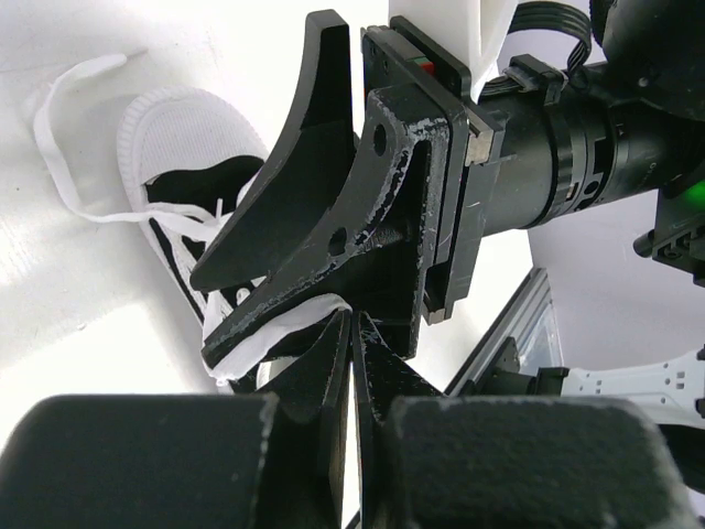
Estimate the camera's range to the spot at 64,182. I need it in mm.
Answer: 244 millimetres
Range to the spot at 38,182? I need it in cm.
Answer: 23.5 centimetres
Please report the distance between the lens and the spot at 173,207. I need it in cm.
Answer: 25.2 centimetres
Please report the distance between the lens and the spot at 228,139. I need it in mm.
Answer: 280 millimetres
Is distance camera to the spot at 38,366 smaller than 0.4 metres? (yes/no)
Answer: yes
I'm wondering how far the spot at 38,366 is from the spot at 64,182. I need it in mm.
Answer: 104 millimetres
